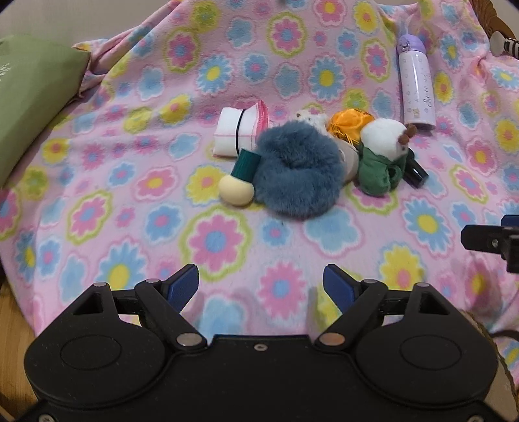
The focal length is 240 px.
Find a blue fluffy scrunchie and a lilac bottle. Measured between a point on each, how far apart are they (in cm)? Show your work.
Blue fluffy scrunchie: at (300, 175), depth ≈ 23.1 cm
Lilac bottle: at (415, 72), depth ≈ 31.8 cm
Difference in the image plane ≈ 32.4 cm
Depth difference = 31.8 - 23.1 = 8.7 cm
Distance = sqrt(difference in the image plane^2 + depth difference^2) = sqrt(32.4^2 + 8.7^2) = 33.5 cm
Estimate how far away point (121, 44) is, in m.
0.316
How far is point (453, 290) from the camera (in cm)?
17.6
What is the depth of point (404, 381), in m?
0.038
